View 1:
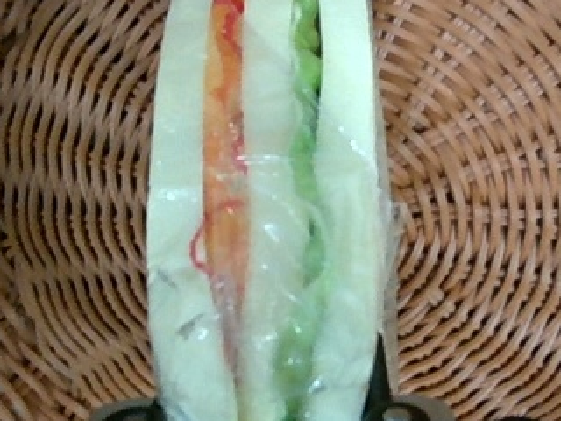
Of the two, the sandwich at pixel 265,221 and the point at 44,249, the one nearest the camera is the sandwich at pixel 265,221.
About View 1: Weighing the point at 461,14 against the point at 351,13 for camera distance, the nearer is the point at 351,13.
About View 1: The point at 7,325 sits twenty-four centimetres from the camera.
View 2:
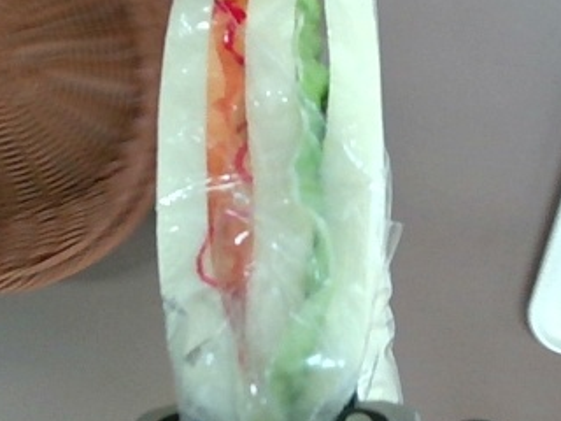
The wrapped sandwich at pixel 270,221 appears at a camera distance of twelve centimetres.
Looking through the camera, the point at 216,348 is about twelve centimetres away.
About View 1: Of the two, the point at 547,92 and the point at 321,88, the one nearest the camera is the point at 321,88.
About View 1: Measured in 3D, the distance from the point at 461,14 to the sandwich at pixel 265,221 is ten centimetres.
